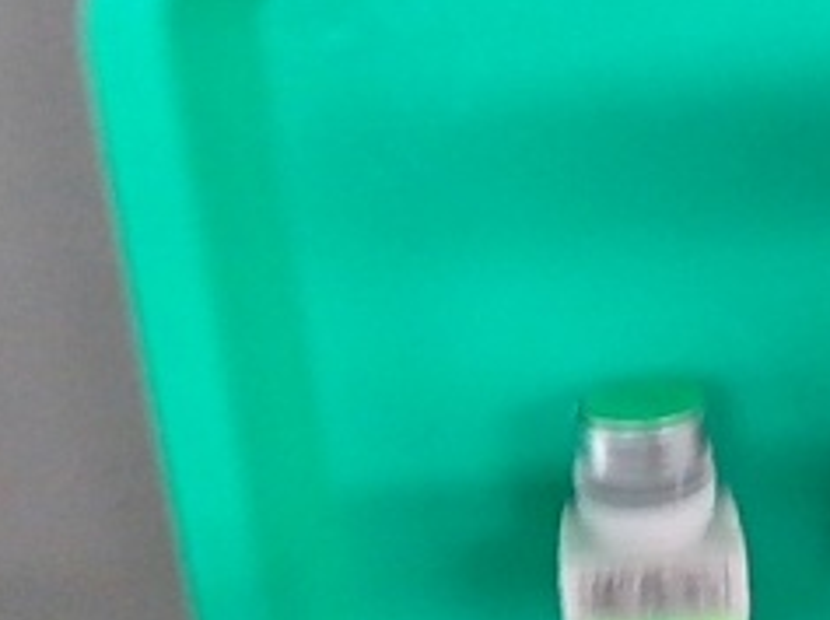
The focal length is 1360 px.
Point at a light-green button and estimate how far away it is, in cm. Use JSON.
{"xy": [649, 569], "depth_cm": 26.4}
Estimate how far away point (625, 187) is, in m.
0.268
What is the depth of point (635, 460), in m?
0.259
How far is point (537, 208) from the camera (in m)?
0.270
